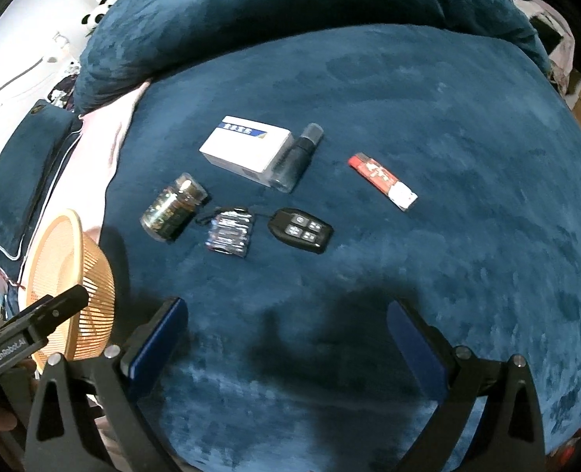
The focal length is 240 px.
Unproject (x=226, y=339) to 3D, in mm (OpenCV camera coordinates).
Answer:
(-66, 106, 223)

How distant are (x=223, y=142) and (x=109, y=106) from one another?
73.7cm

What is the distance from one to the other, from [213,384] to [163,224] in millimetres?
192

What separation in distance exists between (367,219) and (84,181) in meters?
0.67

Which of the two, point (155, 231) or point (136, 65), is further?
point (136, 65)

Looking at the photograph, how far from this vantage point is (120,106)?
1.779 feet

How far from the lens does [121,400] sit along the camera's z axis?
0.141 feet

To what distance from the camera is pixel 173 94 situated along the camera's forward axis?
17.68 inches

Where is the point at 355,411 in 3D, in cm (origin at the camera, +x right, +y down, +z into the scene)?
(5.9, 15.5, 16.5)

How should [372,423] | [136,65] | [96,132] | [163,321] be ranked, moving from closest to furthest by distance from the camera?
[163,321] < [372,423] < [136,65] < [96,132]

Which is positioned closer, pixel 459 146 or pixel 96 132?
pixel 459 146

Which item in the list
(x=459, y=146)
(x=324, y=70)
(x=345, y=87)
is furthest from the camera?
(x=324, y=70)

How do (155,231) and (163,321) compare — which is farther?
(155,231)

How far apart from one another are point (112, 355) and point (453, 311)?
239 millimetres

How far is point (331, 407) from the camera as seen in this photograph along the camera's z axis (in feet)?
0.57

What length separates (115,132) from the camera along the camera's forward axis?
0.47 m

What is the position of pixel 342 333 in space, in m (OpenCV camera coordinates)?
(0.047, 0.086, 0.196)

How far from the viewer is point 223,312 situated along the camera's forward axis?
23.4 centimetres

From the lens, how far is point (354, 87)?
297mm

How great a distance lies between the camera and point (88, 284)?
21.6 cm

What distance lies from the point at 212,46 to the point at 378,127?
477 mm

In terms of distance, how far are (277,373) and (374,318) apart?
103mm

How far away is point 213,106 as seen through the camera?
36.7 centimetres
